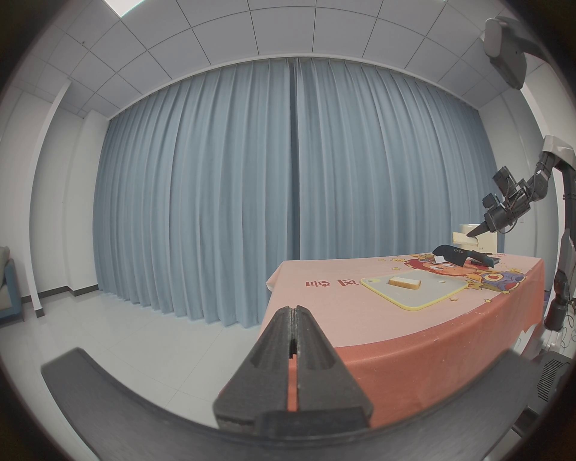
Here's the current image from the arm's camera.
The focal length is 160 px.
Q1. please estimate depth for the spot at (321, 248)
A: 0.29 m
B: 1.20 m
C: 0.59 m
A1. B

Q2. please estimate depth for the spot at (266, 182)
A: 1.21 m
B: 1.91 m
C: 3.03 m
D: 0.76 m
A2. A

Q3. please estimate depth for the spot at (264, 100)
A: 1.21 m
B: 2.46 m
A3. A

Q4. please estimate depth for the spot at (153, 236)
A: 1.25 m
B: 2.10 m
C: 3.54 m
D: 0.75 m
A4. A

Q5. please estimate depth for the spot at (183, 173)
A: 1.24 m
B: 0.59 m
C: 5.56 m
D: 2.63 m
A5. A

